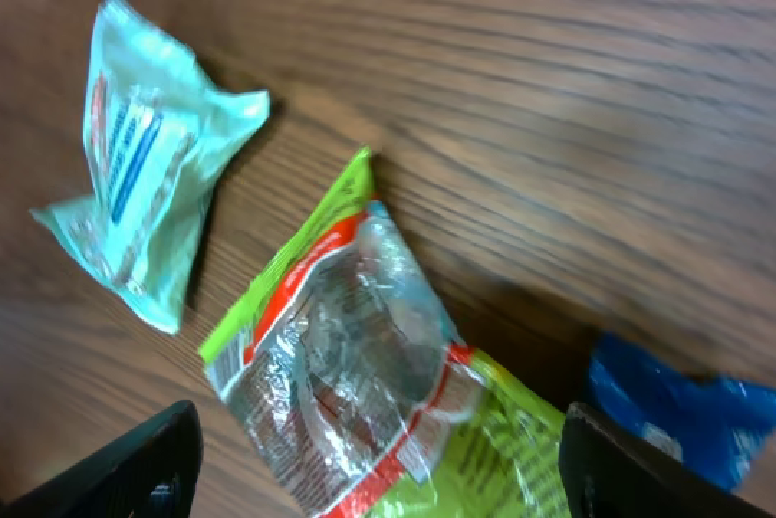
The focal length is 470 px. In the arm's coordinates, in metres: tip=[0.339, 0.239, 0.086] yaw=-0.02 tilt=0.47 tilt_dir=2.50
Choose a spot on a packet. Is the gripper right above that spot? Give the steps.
Packet: at (167, 127)
Where the gripper would land: (460, 323)
Gap right in the image ~ -0.115 m
Gap up in the image ~ 0.070 m
Image right, in the arm's axes = (cos(yaw), sin(yaw)) = (cos(-0.02), sin(-0.02)) = (1.000, -0.020)
Image up, in the arm's axes = (-sin(yaw), cos(yaw)) = (0.020, 1.000)
Move = gap right * image right + gap up * image up = -0.115 * (1.000, -0.020) + 0.070 * (0.020, 1.000) = (-0.114, 0.072) m
New position = tip + move = (0.339, 0.239) + (-0.114, 0.072) = (0.225, 0.311) m
Length of the move = sqrt((-0.114)**2 + 0.072**2) = 0.135 m
Lined up (within 0.02 m)? 0.135 >= 0.02, so no
